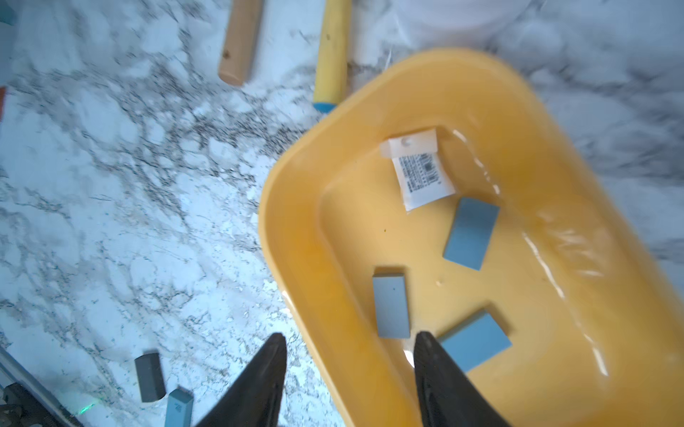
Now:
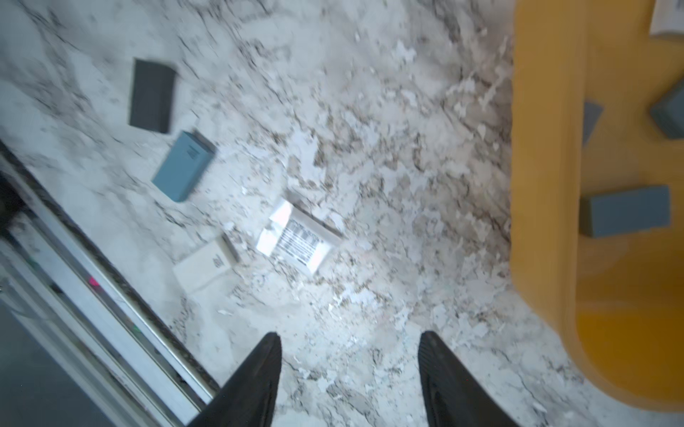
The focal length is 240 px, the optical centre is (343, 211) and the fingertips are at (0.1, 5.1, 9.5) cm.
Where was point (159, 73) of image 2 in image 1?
[149, 359]
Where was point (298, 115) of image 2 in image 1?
[228, 352]
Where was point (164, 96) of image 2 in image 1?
[155, 372]
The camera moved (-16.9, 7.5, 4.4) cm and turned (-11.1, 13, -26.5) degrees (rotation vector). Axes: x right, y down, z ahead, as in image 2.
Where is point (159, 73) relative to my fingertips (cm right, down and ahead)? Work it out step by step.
Same point in image 1: (149, 359)
Lens distortion: small
Corrected for the turn = (149, 359) rotated by (11.1, -13, 26.5) degrees = (7, 202)
Disparity in x = 7 − 159 = -152 px
Pixels from centre = 7 − 343 = -336 px
Depth = (focal length × move right − pixels from centre × move ahead) ÷ disparity = (240 × (-16.9) − (-336) × 4.4) ÷ (-152) = (-4056 − (-1478.4)) ÷ (-152) = -2577.6 ÷ (-152) = 17.0 cm
Right of the camera ≈ -13.1 cm
Down from the camera ≈ -9.2 cm
Offset = (right, down, depth) − fingertips = (-13.1, -9.2, 17.0) − (0.1, 5.1, 9.5) = (-13.2, -14.3, 7.5) cm
If I closed now, would that point be between the fingertips? no
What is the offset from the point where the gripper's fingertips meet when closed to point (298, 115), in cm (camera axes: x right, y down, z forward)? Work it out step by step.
Same point in image 1: (228, 352)
Lens distortion: small
Corrected for the turn = (228, 352) rotated by (11.1, -13, 26.5) degrees = (116, 232)
Disparity in x = 116 − 298 = -182 px
Pixels from centre = 116 − 343 = -227 px
Depth = (focal length × move right − pixels from centre × move ahead) ÷ disparity = (240 × (-16.9) − (-227) × 4.4) ÷ (-182) = (-4056 − (-998.8)) ÷ (-182) = -3057.2 ÷ (-182) = 16.8 cm
Right of the camera ≈ -3.2 cm
Down from the camera ≈ -6.3 cm
Offset = (right, down, depth) − fingertips = (-3.2, -6.3, 16.8) − (0.1, 5.1, 9.5) = (-3.3, -11.4, 7.3) cm
If I closed now, would that point be between the fingertips? no
